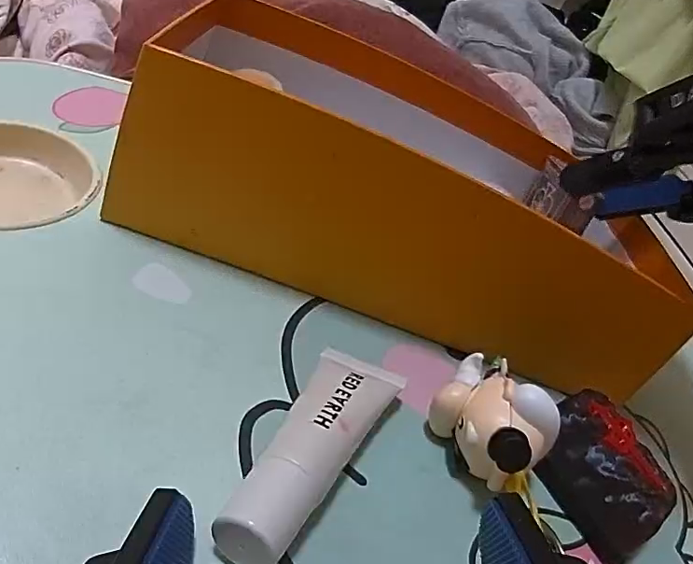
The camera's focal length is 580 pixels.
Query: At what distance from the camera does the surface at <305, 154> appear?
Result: approx. 17.3 cm
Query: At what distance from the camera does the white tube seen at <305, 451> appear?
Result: approx. 13.0 cm
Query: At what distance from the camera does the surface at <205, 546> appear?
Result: approx. 11.6 cm
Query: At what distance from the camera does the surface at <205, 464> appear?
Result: approx. 13.4 cm
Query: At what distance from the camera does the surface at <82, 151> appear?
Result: approx. 21.6 cm
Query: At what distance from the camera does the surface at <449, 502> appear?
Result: approx. 15.9 cm
